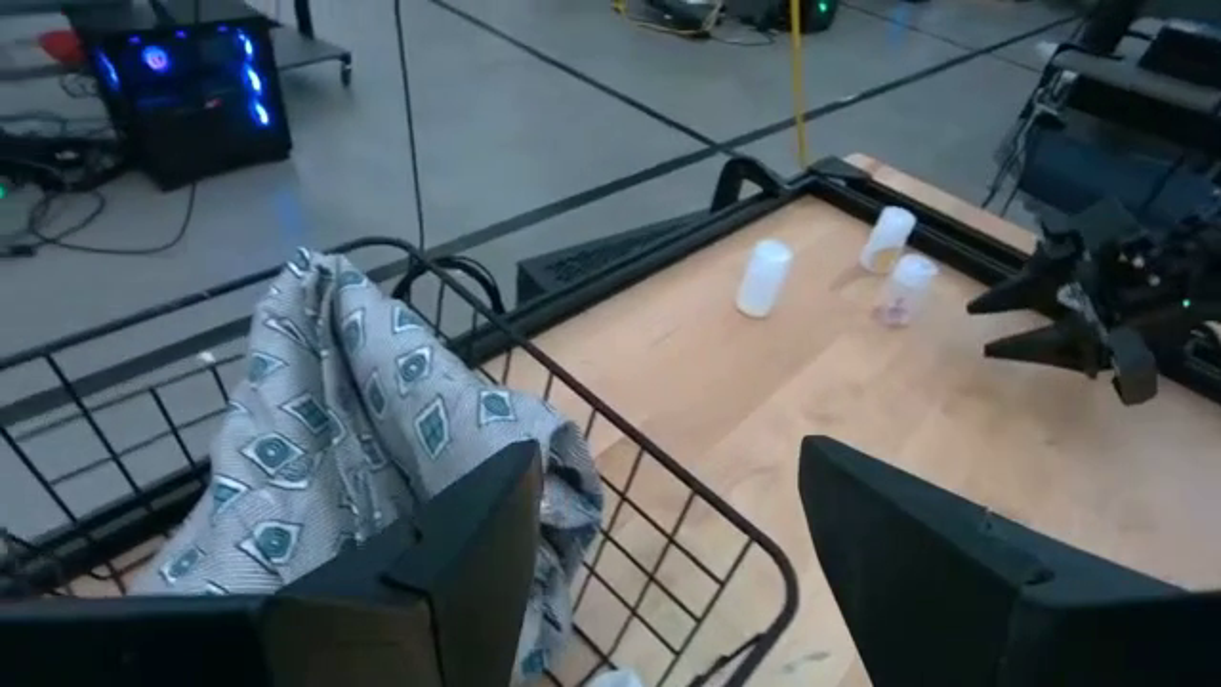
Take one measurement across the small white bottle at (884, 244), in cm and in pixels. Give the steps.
Physical size ≈ 6.8 cm
Opposite edges: (871, 272), (903, 209)
Size in the image = √((903 - 871)² + (272 - 209)²) = 71 px
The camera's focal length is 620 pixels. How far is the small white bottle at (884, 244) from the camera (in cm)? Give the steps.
Depth = focal length × physical size / size in the image = 620 × 6.8 / 71 = 59.4 cm
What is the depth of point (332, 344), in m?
0.267
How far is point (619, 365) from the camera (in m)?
0.471
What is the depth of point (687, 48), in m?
3.869
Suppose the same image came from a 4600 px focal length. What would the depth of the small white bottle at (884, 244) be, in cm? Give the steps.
Depth = focal length × physical size / size in the image = 4600 × 6.8 / 71 = 440.6 cm
